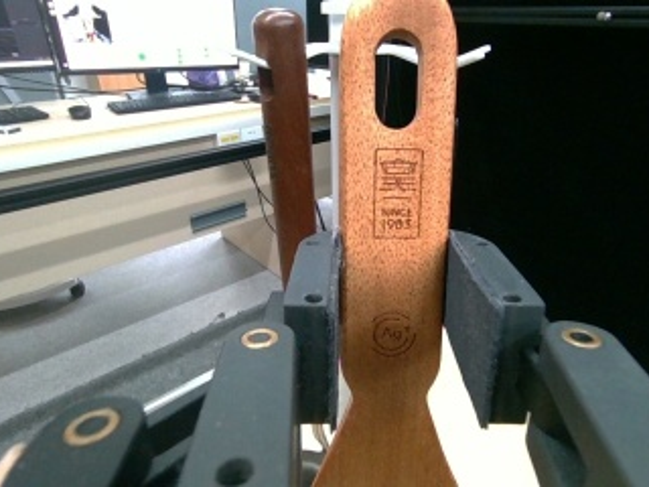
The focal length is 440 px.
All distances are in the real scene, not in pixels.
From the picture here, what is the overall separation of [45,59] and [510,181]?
57.76 inches

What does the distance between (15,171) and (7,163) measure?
0.026 meters

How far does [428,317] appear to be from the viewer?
0.098 meters

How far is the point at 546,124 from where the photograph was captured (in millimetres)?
1116

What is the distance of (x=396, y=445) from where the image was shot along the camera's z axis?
10.4 cm

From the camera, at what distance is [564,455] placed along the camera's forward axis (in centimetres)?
6.2

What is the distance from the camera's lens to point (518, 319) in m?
0.071

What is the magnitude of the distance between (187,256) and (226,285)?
0.321m

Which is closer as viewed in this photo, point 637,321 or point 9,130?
point 637,321

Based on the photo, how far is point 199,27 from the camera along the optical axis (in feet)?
5.276

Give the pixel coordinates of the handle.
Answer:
[398, 80]

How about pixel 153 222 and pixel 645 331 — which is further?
pixel 153 222

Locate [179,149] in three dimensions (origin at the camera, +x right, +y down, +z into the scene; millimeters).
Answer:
(-441, -288, 1368)

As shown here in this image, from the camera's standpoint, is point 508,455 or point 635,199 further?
point 635,199

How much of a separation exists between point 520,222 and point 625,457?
132.9 cm

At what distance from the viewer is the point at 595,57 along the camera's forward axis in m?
0.988

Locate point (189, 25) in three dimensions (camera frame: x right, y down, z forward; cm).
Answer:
(-47.8, -77.6, 158.6)

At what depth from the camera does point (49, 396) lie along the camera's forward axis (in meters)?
1.357
